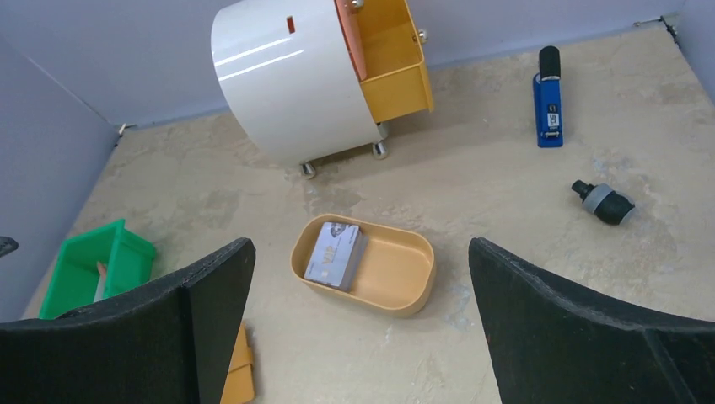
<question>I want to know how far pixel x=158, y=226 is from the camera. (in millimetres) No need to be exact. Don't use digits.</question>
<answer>Six hundred sixty-four millimetres.</answer>
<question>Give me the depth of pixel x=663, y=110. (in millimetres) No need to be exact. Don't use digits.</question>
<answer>Four hundred ninety-four millimetres.</answer>
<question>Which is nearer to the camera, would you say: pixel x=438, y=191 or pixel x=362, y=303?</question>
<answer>Pixel x=362, y=303.</answer>
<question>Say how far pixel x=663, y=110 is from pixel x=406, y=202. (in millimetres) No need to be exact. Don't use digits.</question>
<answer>Three hundred seventy-one millimetres.</answer>
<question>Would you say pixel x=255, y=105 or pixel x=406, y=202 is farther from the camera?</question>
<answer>Pixel x=406, y=202.</answer>
